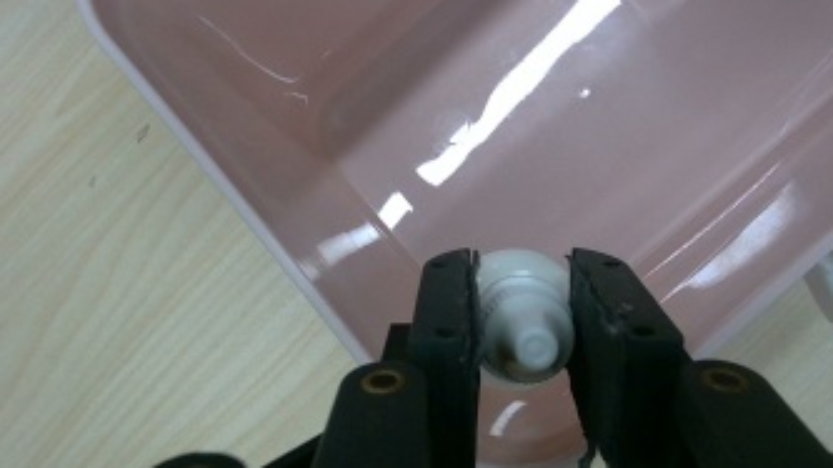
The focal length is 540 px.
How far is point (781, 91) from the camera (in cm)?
22.8
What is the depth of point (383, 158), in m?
0.239
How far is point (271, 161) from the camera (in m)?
0.156
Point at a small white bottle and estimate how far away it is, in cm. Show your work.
Position in the image: (524, 284)
Edges: (521, 252), (528, 382)
Apparent span = √((528 − 521)² + (382 − 252)²) = 130 px
Real span ≈ 2.3 cm
Distance from the camera = focal length × real span / apparent span = 540 × 2.3 / 130 = 9.6 cm
